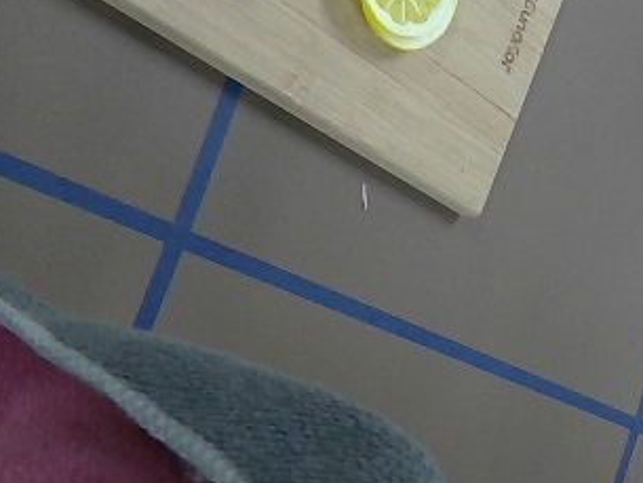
Prompt: Range to point column 7, row 138, in centimeters? Number only.
Response: 43.6

Prompt: How much distance separates the camera from point column 281, row 152, in centimeters? Number only.
Response: 50.9

Prompt: Camera distance of point column 477, row 357, in centimeters? Number only.
Response: 59.7

Prompt: Is point column 91, row 20 less than 83 centimetres from the camera?
Response: Yes

Prompt: If I'm looking through this camera, how far away is point column 121, row 142, in centimeters? Number only.
Response: 46.3

Prompt: How far does point column 85, row 275 lie from the point of view of this shot, in centimeters? Number only.
Response: 45.8

